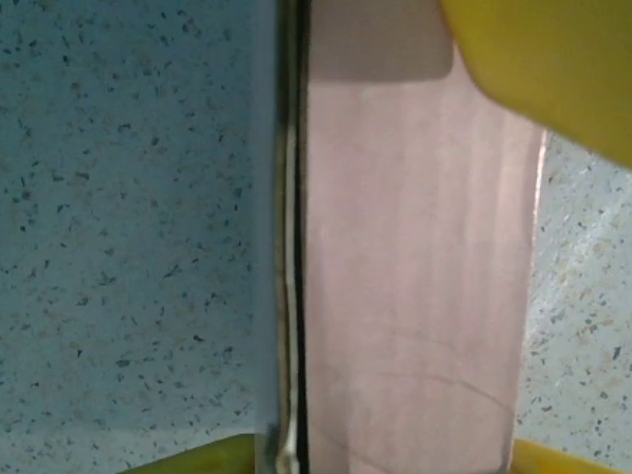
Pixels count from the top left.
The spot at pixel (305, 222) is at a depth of 0.064 m.
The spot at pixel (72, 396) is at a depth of 0.215 m.
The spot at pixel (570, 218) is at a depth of 0.192 m.
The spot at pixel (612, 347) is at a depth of 0.201 m.
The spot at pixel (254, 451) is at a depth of 0.083 m.
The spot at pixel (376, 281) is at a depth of 0.065 m.
